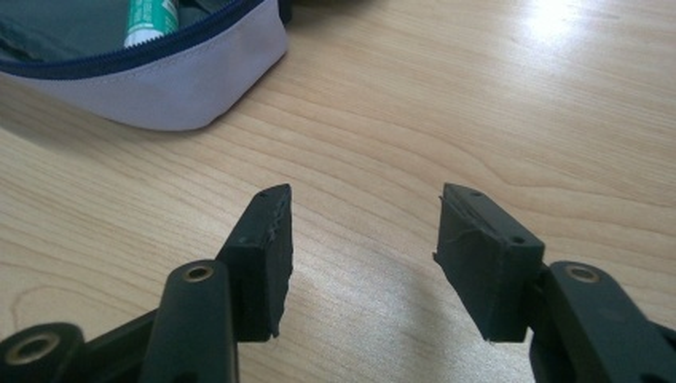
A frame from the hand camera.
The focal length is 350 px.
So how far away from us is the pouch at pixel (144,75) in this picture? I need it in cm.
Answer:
14.0 centimeters
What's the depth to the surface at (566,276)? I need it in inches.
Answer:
2.5 inches
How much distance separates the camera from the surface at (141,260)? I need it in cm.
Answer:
12.8 centimeters
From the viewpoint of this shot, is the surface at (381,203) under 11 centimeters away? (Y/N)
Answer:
N
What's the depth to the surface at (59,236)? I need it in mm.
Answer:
135 millimeters
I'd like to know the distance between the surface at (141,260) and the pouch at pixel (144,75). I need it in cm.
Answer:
7.4 centimeters
